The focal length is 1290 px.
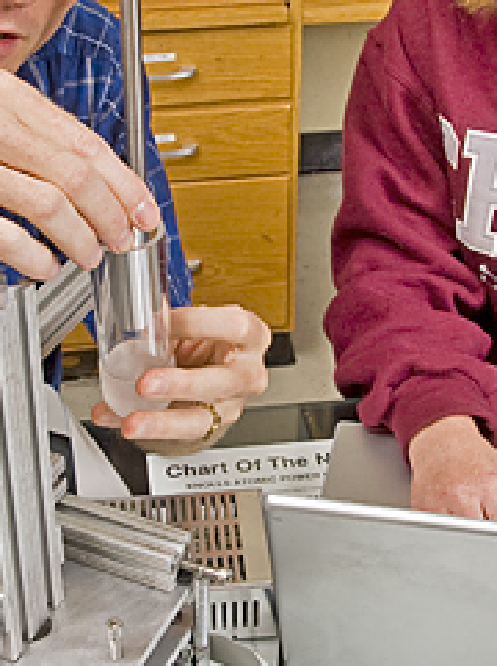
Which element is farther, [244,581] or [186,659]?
[244,581]

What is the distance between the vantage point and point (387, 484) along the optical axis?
114cm

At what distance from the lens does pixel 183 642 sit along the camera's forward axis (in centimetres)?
85

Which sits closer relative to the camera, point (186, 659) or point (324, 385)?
point (186, 659)

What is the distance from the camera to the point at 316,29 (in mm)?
3218

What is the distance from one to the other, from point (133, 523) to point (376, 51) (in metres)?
0.78

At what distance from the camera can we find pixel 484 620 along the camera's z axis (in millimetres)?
903

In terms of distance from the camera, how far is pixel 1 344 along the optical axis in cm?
68

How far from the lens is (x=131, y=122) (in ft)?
2.74

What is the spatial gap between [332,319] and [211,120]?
3.93 feet

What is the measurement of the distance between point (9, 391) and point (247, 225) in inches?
78.1

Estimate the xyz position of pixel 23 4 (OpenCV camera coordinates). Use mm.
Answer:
(-199, -291, 1157)

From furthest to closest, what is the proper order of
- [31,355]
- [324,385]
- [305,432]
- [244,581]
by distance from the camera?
1. [324,385]
2. [305,432]
3. [244,581]
4. [31,355]

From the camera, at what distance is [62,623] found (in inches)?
31.7

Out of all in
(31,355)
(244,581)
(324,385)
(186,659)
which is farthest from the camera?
(324,385)

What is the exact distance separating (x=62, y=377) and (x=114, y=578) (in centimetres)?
43

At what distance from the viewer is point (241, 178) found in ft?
8.55

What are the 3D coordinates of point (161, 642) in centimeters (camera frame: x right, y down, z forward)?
(-6, 20, 82)

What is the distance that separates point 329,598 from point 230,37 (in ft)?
5.49

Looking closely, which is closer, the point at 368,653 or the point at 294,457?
the point at 368,653

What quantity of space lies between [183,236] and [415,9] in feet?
4.17

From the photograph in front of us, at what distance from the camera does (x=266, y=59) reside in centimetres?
246

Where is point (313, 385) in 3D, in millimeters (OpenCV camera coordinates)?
(135, 109, 2670)
